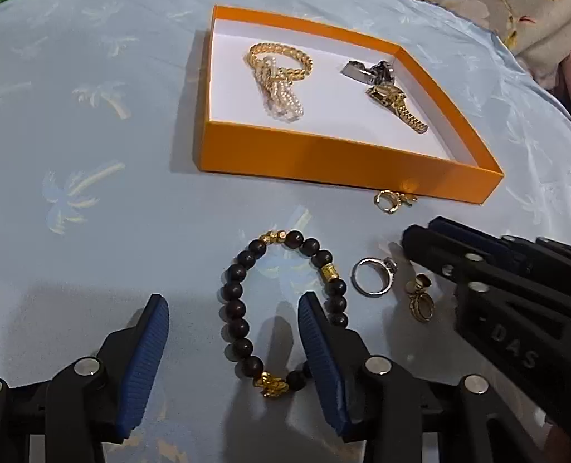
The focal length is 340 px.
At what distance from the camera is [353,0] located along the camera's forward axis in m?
0.401

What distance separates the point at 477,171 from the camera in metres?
0.200

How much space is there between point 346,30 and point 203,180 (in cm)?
25.0

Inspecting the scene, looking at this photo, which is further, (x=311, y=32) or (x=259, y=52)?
(x=311, y=32)

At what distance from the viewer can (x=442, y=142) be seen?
0.885 ft

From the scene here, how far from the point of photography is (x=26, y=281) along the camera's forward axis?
0.361 feet

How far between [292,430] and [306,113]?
0.200 m

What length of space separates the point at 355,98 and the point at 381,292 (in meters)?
0.183

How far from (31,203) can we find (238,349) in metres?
0.119

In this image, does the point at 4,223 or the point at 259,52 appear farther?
the point at 259,52

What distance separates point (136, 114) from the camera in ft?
0.620

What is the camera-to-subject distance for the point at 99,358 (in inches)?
3.02

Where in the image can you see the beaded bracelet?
(238, 295)

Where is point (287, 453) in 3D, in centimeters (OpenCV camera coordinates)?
(0.4, 8.0, 10.5)

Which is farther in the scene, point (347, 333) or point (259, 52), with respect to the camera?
point (259, 52)

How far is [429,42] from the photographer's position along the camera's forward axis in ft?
1.366

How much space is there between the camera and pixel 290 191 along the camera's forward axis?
0.182m

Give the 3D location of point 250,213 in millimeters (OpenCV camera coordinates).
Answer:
(-17, -9, 166)
